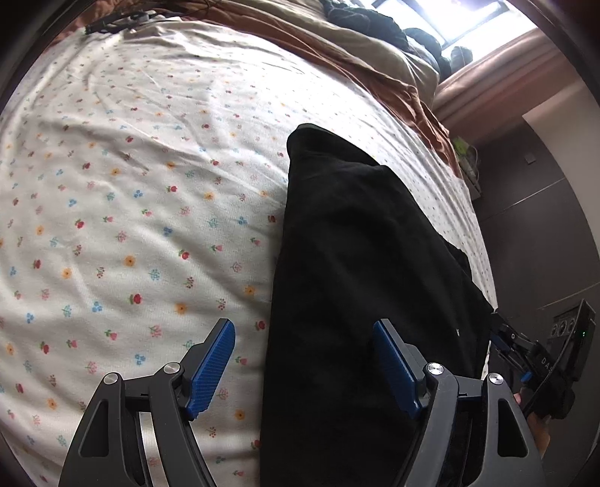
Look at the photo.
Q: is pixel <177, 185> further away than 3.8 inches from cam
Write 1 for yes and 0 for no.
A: 1
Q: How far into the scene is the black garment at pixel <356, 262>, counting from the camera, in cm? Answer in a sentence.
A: The camera is separated from the black garment at pixel <356, 262> by 13.0 centimeters.
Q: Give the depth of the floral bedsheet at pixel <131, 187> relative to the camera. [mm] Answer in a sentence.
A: Along the camera's viewing axis, the floral bedsheet at pixel <131, 187> is 123 millimeters out.
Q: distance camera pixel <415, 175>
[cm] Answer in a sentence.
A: The distance from the camera to pixel <415, 175> is 40.3 centimeters.
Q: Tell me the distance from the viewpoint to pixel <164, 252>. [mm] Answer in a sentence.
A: The depth of pixel <164, 252> is 124 millimeters.
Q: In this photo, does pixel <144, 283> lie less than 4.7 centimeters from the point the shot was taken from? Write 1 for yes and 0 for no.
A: 0
